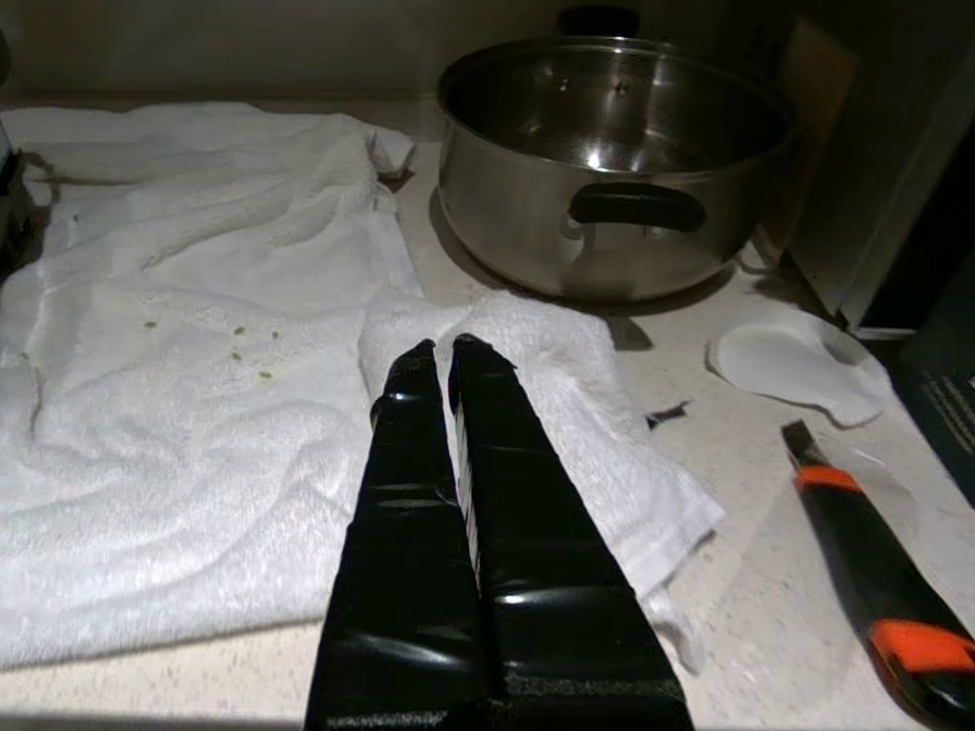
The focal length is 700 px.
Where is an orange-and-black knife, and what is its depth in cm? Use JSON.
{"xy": [891, 589], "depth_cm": 33.2}
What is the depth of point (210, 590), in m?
0.327
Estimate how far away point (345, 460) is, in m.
0.383
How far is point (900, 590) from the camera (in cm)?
33.1
